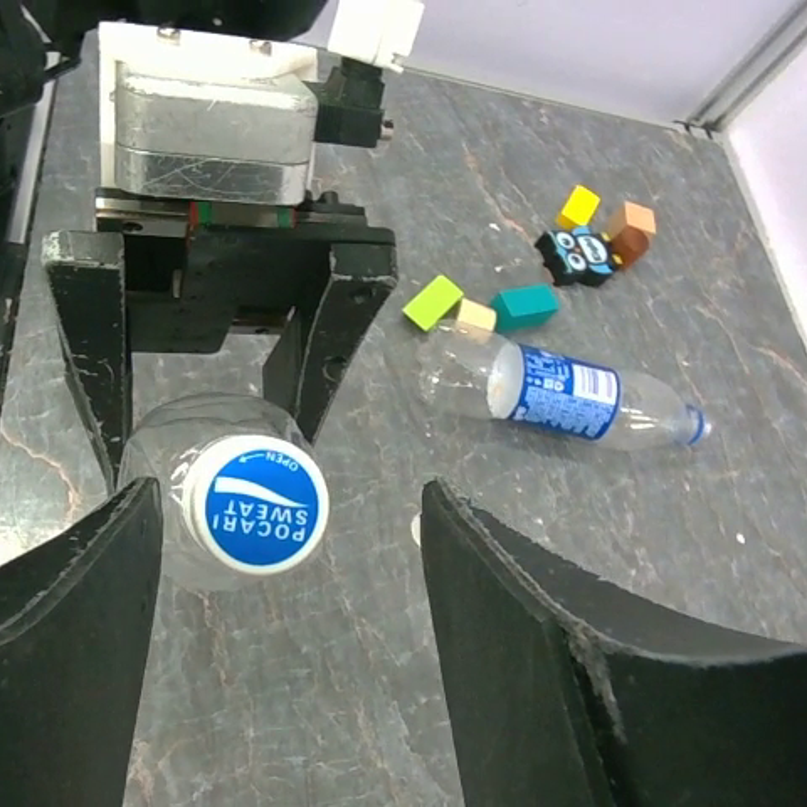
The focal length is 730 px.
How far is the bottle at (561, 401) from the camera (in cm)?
51.9
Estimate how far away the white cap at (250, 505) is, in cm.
15.7
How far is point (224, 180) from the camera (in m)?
0.155
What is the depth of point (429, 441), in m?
0.526
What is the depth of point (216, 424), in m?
0.207
